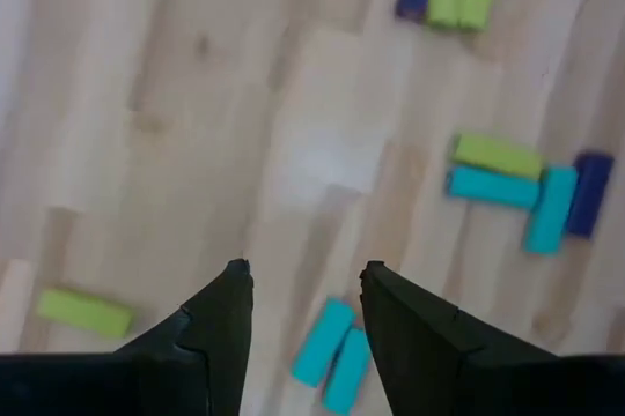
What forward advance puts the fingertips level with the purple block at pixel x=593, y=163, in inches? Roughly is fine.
9 in

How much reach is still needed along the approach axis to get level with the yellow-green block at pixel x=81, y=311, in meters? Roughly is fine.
0.17 m

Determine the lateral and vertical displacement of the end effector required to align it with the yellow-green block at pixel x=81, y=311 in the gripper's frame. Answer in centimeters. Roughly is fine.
left by 17 cm and down by 13 cm

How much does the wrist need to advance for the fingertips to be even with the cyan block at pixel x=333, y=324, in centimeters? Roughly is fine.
17 cm

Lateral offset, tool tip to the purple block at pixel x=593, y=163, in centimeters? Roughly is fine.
right by 27 cm

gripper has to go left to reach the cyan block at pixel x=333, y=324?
no

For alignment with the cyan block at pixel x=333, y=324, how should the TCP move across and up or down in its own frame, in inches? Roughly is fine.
right by 2 in and down by 6 in

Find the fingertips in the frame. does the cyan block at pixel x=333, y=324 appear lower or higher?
lower

